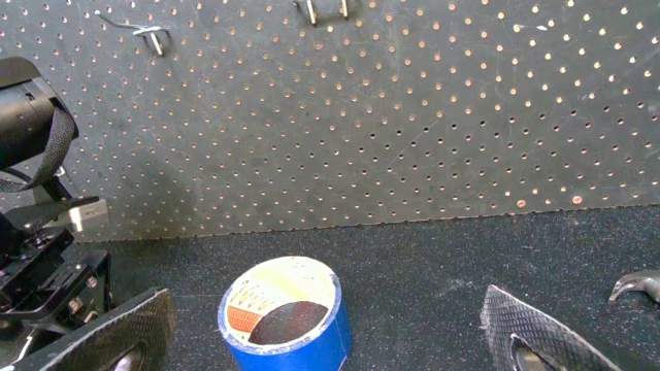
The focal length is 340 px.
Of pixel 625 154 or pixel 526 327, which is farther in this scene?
pixel 625 154

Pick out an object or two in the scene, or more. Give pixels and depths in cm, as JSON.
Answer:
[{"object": "tape roll", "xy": [284, 315], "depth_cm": 28.8}]

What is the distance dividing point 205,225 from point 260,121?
157 mm

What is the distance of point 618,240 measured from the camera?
11.62 inches

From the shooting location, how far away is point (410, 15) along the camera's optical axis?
27.9cm

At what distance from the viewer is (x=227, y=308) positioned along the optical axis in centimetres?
24.1

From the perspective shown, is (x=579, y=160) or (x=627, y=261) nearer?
(x=627, y=261)

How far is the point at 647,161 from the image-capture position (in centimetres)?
30.6

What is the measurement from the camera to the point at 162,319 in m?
0.09

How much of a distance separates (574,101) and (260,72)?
282mm

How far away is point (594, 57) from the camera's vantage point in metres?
0.27

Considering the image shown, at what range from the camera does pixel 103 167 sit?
399mm

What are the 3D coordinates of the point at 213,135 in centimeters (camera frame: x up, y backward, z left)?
(5.6, -35.7, 12.1)

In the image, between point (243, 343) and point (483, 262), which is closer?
point (243, 343)

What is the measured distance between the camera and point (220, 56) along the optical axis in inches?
12.53

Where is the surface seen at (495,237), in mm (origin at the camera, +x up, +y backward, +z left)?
(-47, -326, -162)

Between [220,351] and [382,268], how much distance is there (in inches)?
6.15

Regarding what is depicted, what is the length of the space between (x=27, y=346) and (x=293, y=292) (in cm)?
22.8
